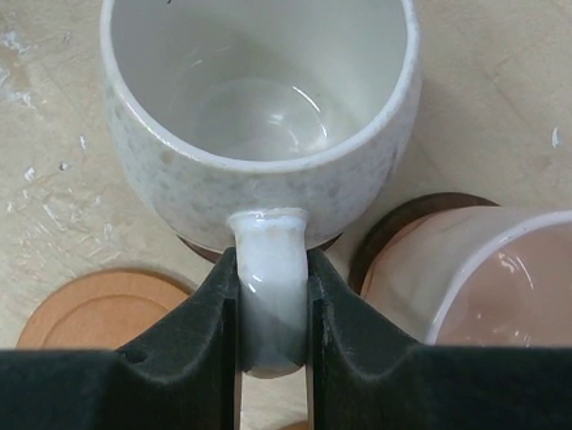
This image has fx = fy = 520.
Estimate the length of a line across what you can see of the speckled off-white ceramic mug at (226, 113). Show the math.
Real span: about 7.6 cm
Endpoints: (102, 54), (381, 186)
Span in pixels = sqrt((381 - 102)^2 + (186 - 54)^2) = 309 px
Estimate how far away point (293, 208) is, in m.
0.13
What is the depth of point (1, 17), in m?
0.21
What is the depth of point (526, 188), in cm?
22.9
